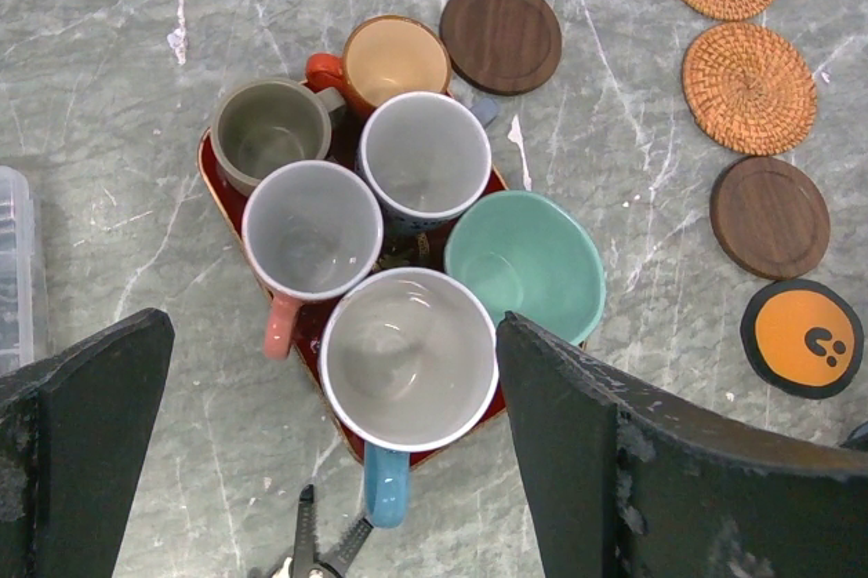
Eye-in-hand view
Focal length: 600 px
> How deep is the black orange-faced coaster at pixel column 801, row 323 relative to the fingertips, in the gripper's pointing direction?
142 millimeters
> Q: how far are the fingertips from the red tray at pixel column 414, row 253?
236 millimeters
> Camera distance of the dark brown coaster at pixel column 500, row 25?
423 millimeters
> Sideways adjustment for the dark brown coaster at pixel column 500, row 25?
Right by 107 millimeters
> Could you tell me how far to the left or right the black orange-faced coaster at pixel column 801, row 323 is from the fingers?
Right by 316 millimeters
